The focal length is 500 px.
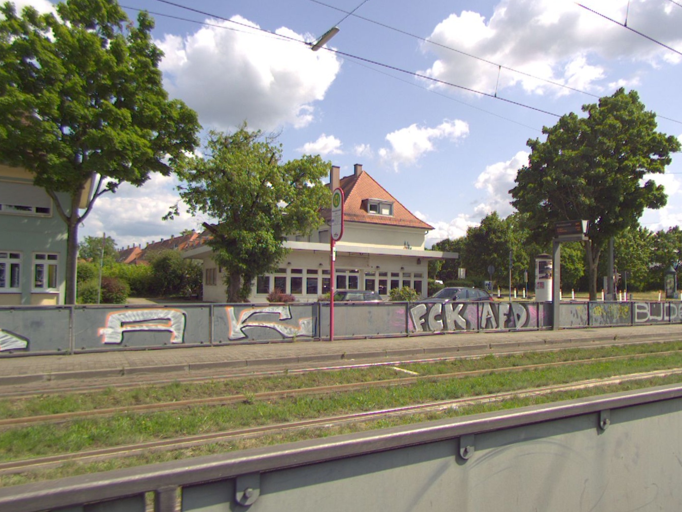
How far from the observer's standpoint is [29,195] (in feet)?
73.8

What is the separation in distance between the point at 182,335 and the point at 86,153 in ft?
34.6

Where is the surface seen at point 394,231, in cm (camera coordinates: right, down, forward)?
(475, -208, 4389)

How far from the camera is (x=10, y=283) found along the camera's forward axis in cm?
2207

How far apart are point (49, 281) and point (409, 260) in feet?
69.9

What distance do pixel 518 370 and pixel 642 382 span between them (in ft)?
6.22

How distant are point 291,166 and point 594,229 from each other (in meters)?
19.7

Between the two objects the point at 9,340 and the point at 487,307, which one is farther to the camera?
the point at 487,307

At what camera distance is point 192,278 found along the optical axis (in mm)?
39522

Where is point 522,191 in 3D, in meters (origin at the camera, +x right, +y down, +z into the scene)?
(10.78, -3.68, 29.54)

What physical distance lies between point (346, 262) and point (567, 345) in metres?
20.8

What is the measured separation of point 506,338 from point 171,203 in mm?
18308

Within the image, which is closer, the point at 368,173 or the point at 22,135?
the point at 22,135

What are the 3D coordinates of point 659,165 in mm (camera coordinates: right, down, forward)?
(20648, -5645, 32002)

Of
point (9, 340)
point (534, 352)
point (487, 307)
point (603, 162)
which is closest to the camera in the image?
point (9, 340)

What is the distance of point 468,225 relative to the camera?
56400mm

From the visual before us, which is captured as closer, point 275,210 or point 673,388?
point 673,388

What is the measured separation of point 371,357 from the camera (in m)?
9.82

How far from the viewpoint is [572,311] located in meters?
16.6

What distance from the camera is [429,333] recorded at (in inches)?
509

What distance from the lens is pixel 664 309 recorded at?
767 inches

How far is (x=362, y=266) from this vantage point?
107 ft

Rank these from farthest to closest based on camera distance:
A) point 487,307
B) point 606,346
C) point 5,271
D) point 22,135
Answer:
point 5,271 → point 22,135 → point 487,307 → point 606,346
